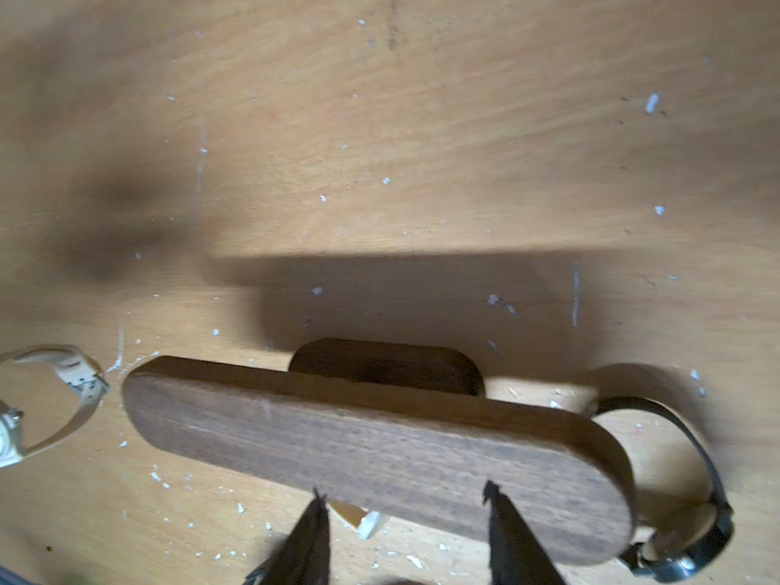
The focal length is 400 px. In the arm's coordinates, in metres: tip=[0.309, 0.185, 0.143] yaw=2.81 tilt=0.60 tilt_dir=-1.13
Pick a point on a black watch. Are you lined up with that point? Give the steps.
Black watch: at (685, 494)
Going straight down, the gripper lands at: (459, 442)
Error right in the picture ≈ 0.082 m
Error up in the picture ≈ -0.039 m
Picture right, in the arm's axes = (cos(yaw), sin(yaw)) = (cos(2.81), sin(2.81)) = (-0.946, 0.326)
Picture up, in the arm's axes = (-sin(yaw), cos(yaw)) = (-0.326, -0.946)
Move = error right * picture right + error up * picture up = 0.082 * (-0.946, 0.326) + (-0.039) * (-0.326, -0.946) = (-0.065, 0.064) m
New position = tip + move = (0.309, 0.185) + (-0.065, 0.064) = (0.244, 0.249) m
Distance to move = sqrt((-0.065)^2 + 0.064^2) = 0.091 m
Lined up (within 0.02 m)? 0.091 >= 0.02, so no
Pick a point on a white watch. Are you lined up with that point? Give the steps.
White watch: at (0, 419)
Going straight down, the gripper lands at: (459, 442)
Error right in the picture ≈ -0.228 m
Error up in the picture ≈ -0.017 m (measured in the arm's xy plane; from this camera angle, the point appears above the landing spot)
Picture right, in the arm's axes = (cos(yaw), sin(yaw)) = (cos(2.81), sin(2.81)) = (-0.946, 0.326)
Picture up, in the arm's axes = (-sin(yaw), cos(yaw)) = (-0.326, -0.946)
Move = error right * picture right + error up * picture up = -0.228 * (-0.946, 0.326) + (-0.017) * (-0.326, -0.946) = (0.221, -0.058) m
New position = tip + move = (0.309, 0.185) + (0.221, -0.058) = (0.530, 0.127) m
Distance to move = sqrt(0.221^2 + (-0.058)^2) = 0.228 m
Lined up (within 0.02 m)? 0.228 >= 0.02, so no
